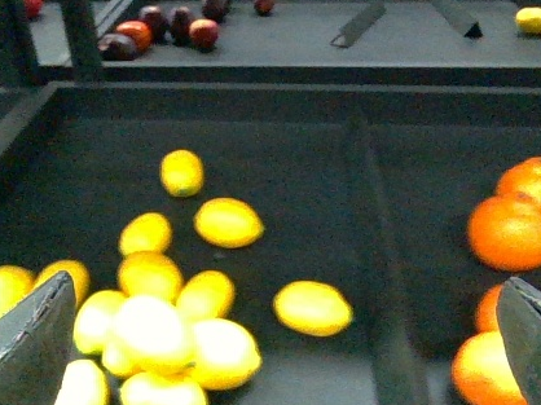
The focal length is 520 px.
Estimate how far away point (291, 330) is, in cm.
56.9
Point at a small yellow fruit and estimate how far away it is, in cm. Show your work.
Position in the image: (227, 223)
Edge pixels: (194, 223), (262, 223)
Size in the image = 262 - 194 = 68 px
True size: about 9.1 cm
Depth = focal length * true size / size in the image = 520 * 9.1 / 68 = 69.6 cm
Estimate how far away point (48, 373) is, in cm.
8.8
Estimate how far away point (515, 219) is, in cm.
60.8
